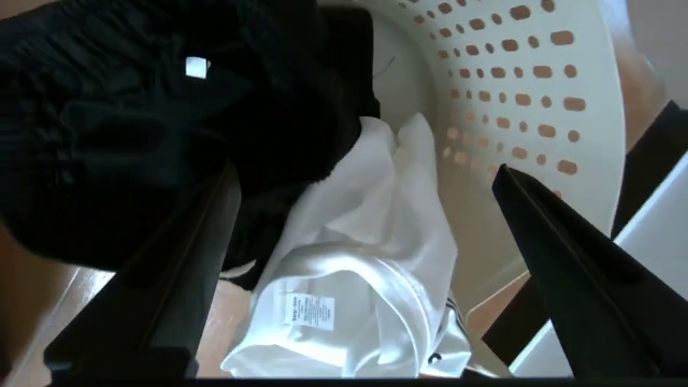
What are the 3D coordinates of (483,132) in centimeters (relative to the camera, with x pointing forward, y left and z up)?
(48.7, -19.5, 8.7)

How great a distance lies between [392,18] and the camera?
0.491 meters

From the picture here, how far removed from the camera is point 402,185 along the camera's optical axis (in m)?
0.345

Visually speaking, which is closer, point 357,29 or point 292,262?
point 292,262

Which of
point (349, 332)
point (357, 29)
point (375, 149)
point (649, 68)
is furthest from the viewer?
point (649, 68)

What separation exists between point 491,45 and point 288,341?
40.4 centimetres

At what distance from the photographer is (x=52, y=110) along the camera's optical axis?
8.45 inches

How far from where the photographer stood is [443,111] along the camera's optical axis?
54.3 cm

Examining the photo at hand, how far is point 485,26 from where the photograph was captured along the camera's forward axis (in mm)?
416

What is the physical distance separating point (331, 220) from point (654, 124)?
0.853 metres

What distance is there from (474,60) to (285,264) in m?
0.378

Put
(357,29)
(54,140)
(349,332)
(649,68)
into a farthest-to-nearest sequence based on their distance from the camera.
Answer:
(649,68) > (357,29) > (349,332) > (54,140)

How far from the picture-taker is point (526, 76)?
40.9 cm

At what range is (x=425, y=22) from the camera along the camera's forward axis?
481 millimetres

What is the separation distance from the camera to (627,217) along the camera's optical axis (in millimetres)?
737

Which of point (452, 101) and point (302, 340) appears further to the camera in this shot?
point (452, 101)

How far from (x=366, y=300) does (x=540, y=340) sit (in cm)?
67.8

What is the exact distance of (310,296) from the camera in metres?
0.273

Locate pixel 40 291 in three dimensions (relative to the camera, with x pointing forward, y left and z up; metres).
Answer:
(0.555, 0.486, -0.155)

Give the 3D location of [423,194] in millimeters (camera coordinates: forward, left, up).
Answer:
(345, -78, 1)

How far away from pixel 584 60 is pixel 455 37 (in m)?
0.173

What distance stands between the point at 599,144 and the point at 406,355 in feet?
0.948

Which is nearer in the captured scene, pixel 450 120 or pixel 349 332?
pixel 349 332
